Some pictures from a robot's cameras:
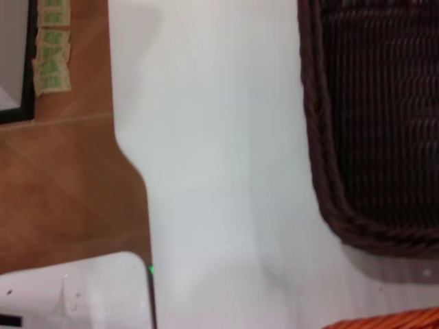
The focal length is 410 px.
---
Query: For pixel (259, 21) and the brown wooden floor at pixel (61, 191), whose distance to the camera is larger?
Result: the brown wooden floor at pixel (61, 191)
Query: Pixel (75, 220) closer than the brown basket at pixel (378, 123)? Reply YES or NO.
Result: NO
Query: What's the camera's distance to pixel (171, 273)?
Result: 31.9 cm
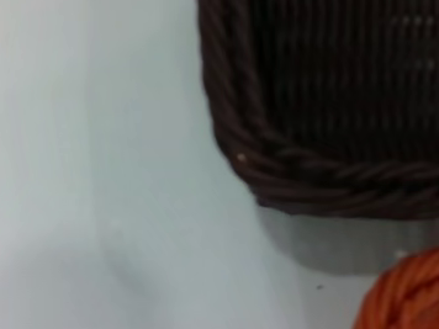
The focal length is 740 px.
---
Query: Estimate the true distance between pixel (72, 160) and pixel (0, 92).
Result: 4.1 cm
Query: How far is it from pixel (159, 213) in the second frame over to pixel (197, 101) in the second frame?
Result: 5.1 cm
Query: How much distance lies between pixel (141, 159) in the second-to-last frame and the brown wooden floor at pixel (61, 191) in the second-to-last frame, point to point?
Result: 88.6 cm
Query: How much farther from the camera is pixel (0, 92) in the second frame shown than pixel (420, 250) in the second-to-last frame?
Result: 8.3 cm
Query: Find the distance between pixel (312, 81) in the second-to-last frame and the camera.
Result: 26.6 cm
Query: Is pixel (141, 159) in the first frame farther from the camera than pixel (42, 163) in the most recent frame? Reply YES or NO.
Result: YES
